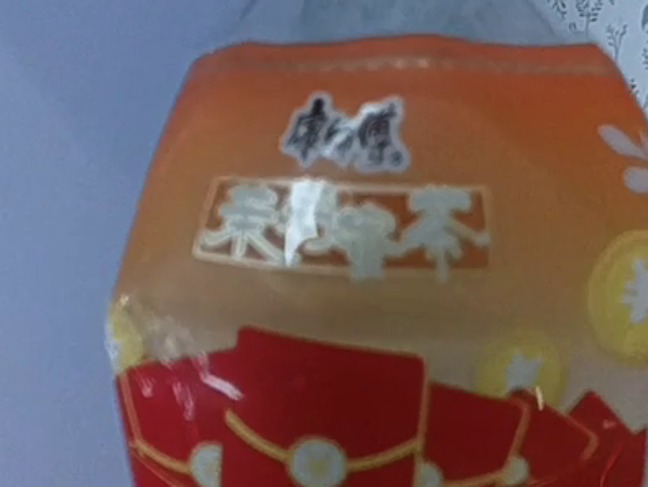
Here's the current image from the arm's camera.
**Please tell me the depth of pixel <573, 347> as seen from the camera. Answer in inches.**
1.6 in.

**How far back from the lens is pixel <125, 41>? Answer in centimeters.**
73.5 cm.

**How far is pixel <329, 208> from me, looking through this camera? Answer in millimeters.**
43 mm.

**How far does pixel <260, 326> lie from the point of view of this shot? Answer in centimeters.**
4.2 cm.

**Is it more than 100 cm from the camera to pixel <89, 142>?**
No.

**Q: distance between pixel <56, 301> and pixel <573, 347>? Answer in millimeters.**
686 mm.

